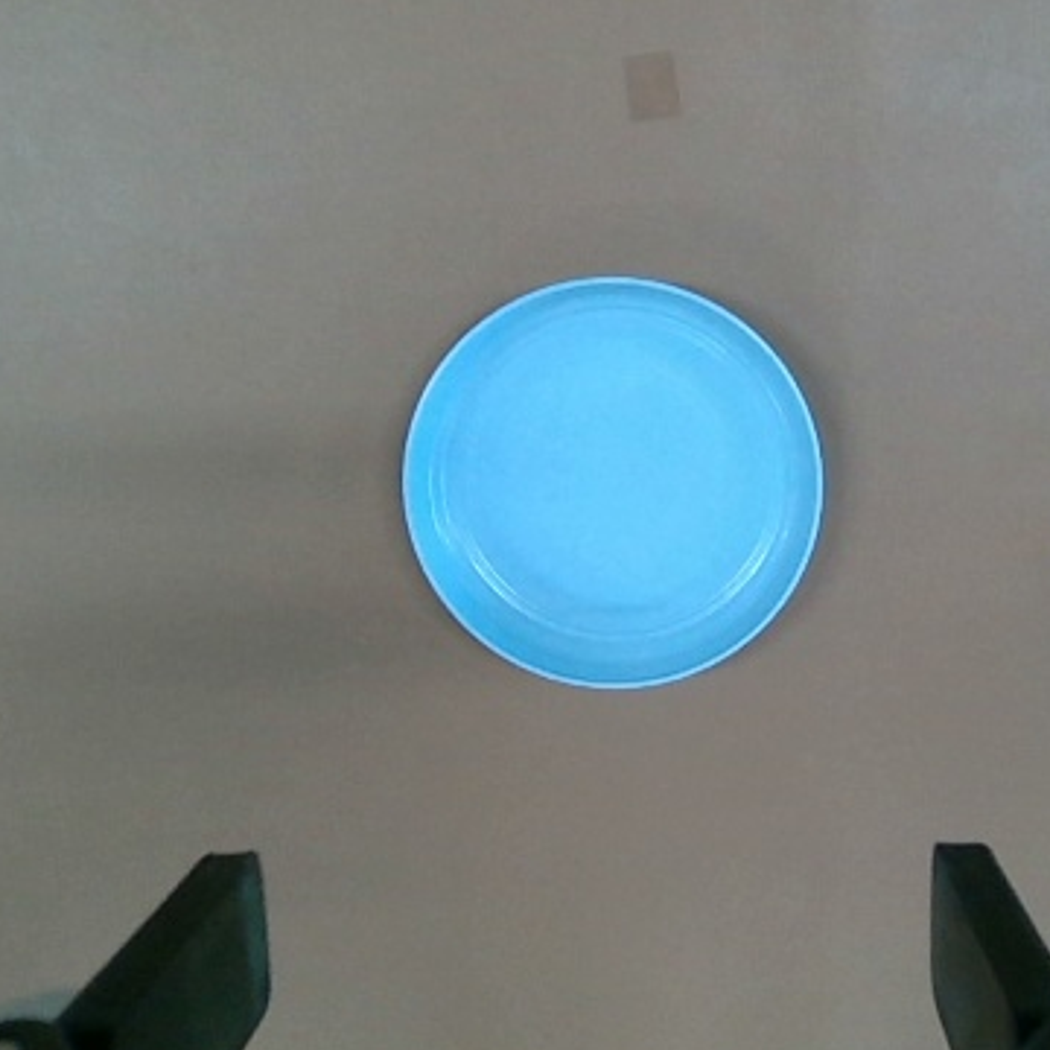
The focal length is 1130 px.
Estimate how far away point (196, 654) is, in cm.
56.9
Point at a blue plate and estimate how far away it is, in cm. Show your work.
Location: (613, 465)
Edge pixels: (403, 482), (821, 482)
Size in the image = 821 - 403 = 418 px
True size ≈ 19.6 cm
Distance = focal length · true size / size in the image = 1130 · 19.6 / 418 = 53.0 cm
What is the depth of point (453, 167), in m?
0.529
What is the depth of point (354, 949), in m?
0.598
